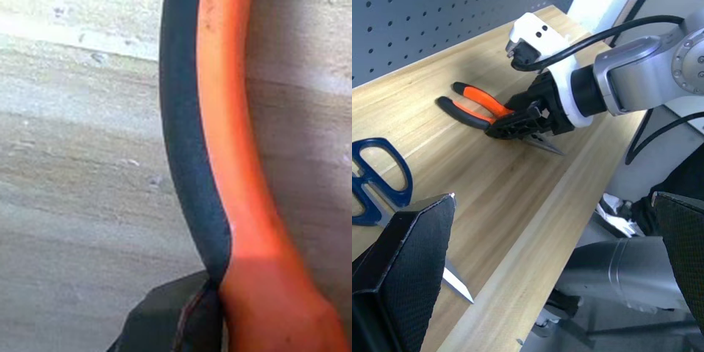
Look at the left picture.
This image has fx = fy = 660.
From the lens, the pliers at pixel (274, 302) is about 86 mm away.
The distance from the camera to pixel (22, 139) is 118 mm.
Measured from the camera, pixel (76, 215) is 114 mm away.
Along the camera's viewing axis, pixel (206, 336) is 84 mm out.
